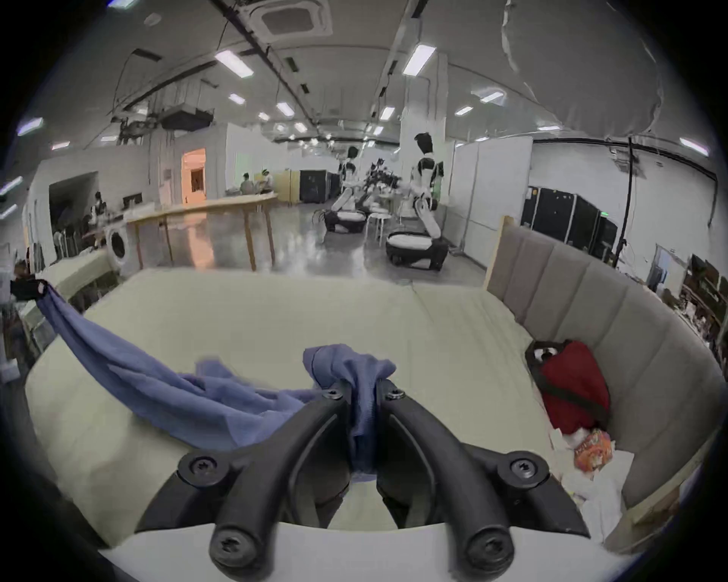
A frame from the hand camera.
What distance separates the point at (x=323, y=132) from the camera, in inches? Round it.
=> 250in.
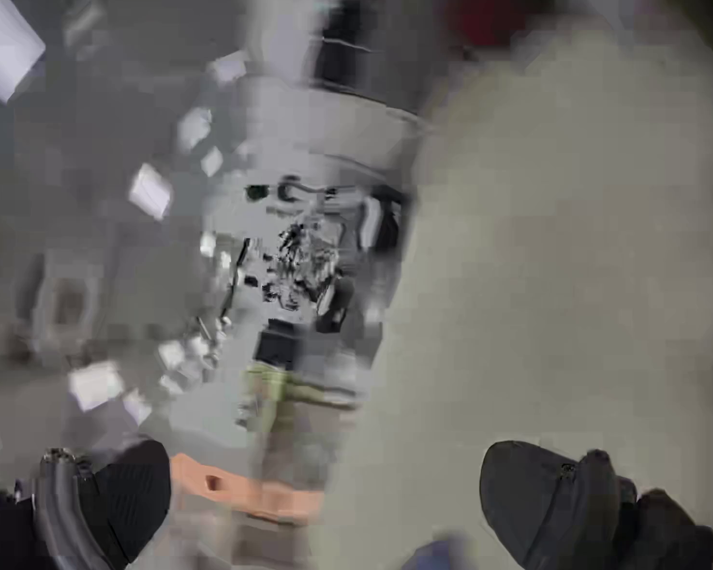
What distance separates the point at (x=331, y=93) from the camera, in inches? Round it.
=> 92in.
